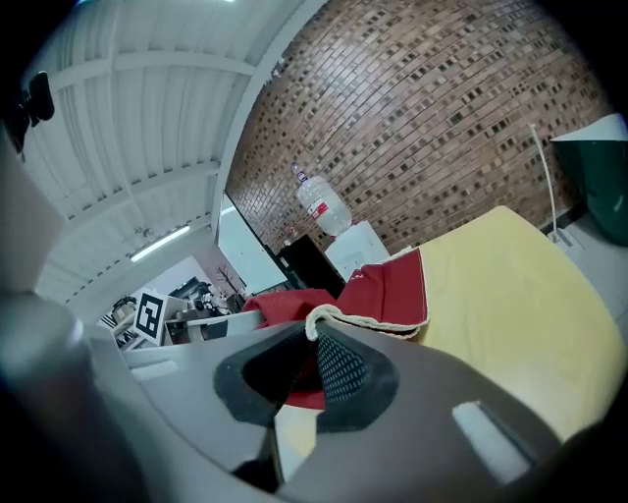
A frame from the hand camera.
Query: Any idea how far pixel (189,197) is from pixel (338,220) (centimeters)? Tell me briefly.
Result: Roughly 283.4 cm.
Query: Any idea how far pixel (226,139) is from pixel (357,261) (centimeters)? Tell me briefly.
Result: Roughly 250.5 cm.
Query: Any idea how far pixel (280,281) is from pixel (404,314) (centimeters)? Tell me briefly.
Result: Roughly 105.6 cm.
